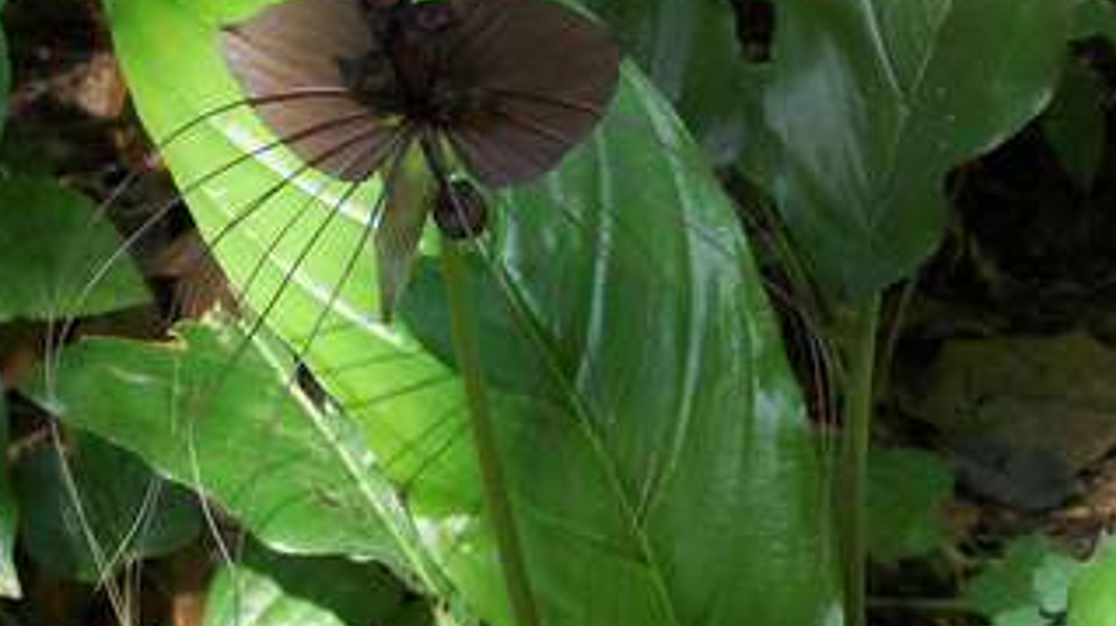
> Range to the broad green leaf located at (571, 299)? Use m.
About 1.08 m from the camera.
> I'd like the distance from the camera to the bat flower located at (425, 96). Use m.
0.88 m.
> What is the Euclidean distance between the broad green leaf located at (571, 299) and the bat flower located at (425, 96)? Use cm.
approx 22 cm
